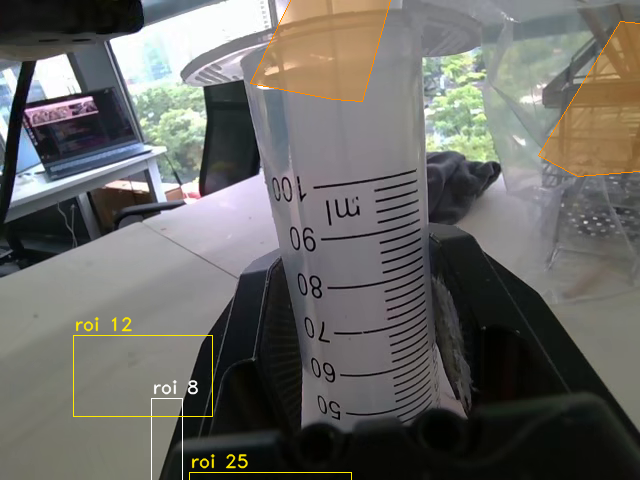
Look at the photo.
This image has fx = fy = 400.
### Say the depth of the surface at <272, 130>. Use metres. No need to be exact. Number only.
0.08

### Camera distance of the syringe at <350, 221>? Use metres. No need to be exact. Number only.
0.07

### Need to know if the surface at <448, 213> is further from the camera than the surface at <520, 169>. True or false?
True

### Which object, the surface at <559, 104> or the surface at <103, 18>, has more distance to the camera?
surface at <559, 104>

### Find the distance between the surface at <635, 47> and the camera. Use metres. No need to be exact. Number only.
0.23

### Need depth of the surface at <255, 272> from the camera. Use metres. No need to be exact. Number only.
0.08

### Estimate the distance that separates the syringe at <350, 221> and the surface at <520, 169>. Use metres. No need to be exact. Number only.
0.25

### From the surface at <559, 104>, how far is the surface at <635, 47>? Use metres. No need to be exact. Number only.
0.05

